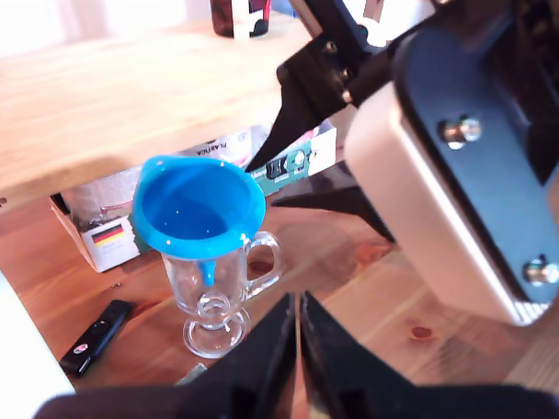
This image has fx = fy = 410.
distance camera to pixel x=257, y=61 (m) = 0.47
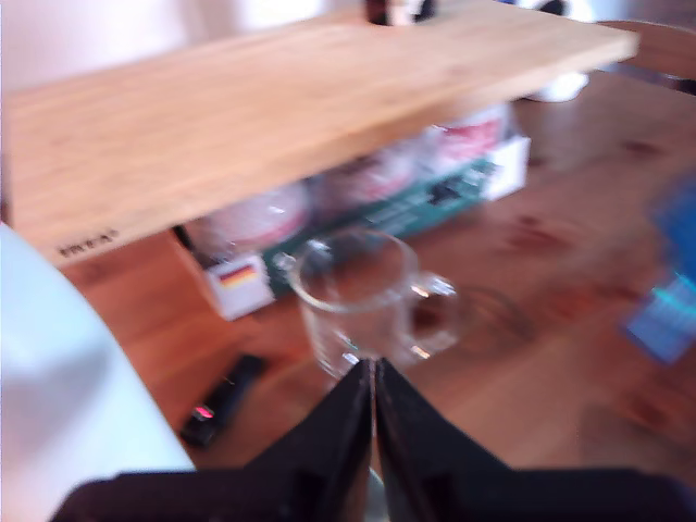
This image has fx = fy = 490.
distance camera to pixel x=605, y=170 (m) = 0.49
